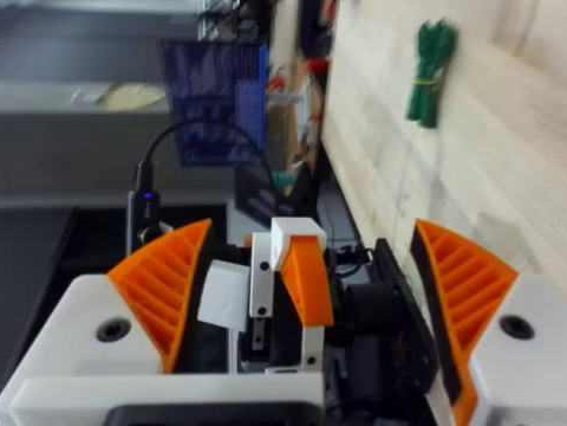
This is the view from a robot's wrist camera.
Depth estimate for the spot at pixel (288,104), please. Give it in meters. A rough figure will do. 2.11 m
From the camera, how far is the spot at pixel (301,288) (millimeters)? 279 mm
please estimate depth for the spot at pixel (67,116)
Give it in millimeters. 2958 mm
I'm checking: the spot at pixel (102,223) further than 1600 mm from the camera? Yes
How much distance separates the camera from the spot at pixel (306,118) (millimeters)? 1660 mm
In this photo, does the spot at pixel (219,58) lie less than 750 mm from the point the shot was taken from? No
